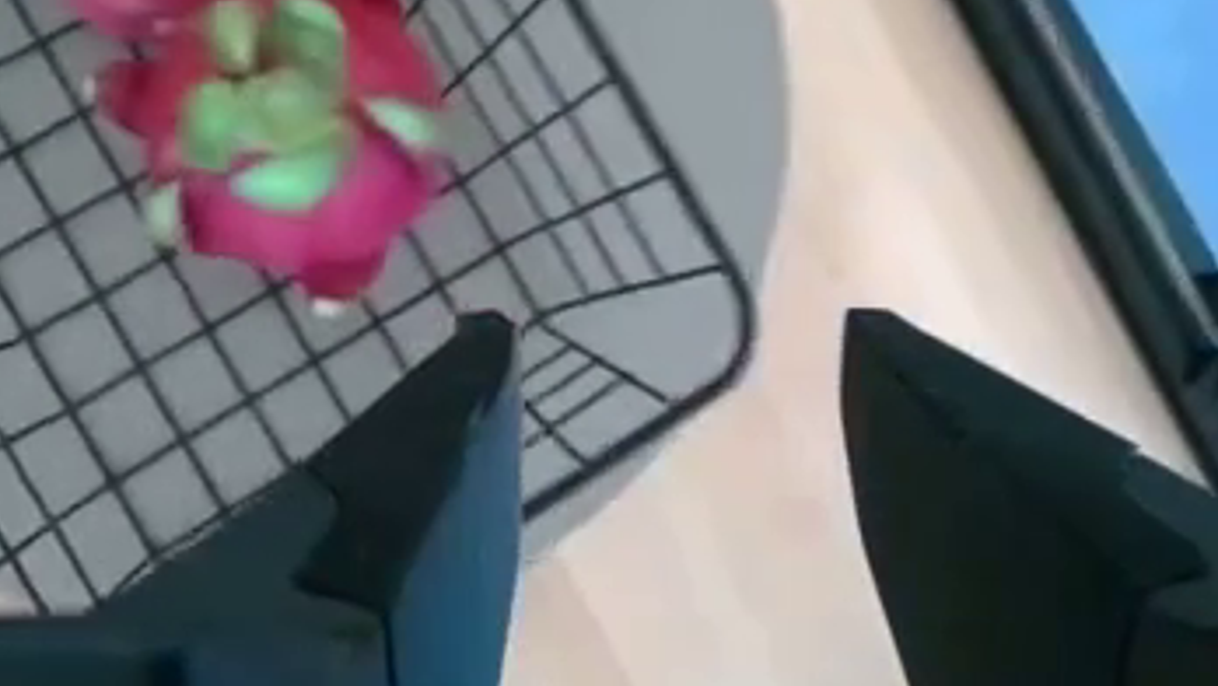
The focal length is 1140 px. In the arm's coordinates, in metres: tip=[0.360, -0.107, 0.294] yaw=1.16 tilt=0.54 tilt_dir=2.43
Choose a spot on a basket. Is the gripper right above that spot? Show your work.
Basket: pixel (19, 393)
Spot straight below the gripper: (429, 360)
Error right in the image ≈ -0.134 m
Error up in the image ≈ -0.011 m
Image right, in the arm's axes = (cos(yaw), sin(yaw)) = (cos(1.16), sin(1.16)) = (0.399, 0.917)
Image up, in the arm's axes = (-sin(yaw), cos(yaw)) = (-0.917, 0.399)
Move = error right · image right + error up · image up = -0.134 · (0.399, 0.917) + (-0.011) · (-0.917, 0.399) = (-0.043, -0.127) m
Target = tip + move = (0.360, -0.107) + (-0.043, -0.127) = (0.317, -0.234) m
Distance to move = √((-0.043)² + (-0.127)²) = 0.134 m
Lined up (within 0.02 m)? 0.134 ≥ 0.02, so no
